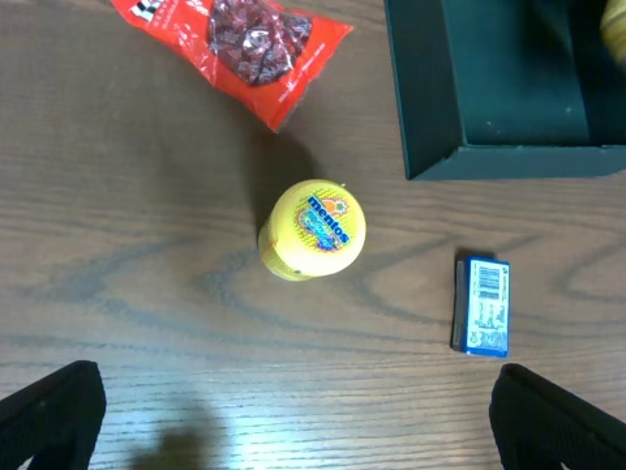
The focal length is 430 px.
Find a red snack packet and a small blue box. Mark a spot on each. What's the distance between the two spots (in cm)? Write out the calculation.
Red snack packet: at (260, 47), depth ≈ 31.9 cm
Small blue box: at (483, 273), depth ≈ 33.5 cm
Gap in the image plane ≈ 24.5 cm
Depth gap = 33.5 - 31.9 = 1.6 cm
Total distance = √(gap in the image plane² + depth gap²) = √(24.5² + 1.6²) = 24.6 cm
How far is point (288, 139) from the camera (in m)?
0.344
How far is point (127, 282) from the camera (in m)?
0.303
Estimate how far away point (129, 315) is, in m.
0.300
